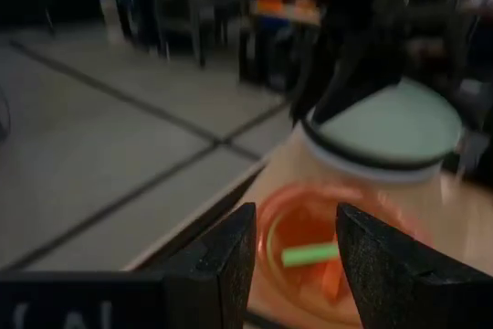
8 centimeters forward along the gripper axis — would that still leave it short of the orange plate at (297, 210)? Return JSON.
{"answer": true}
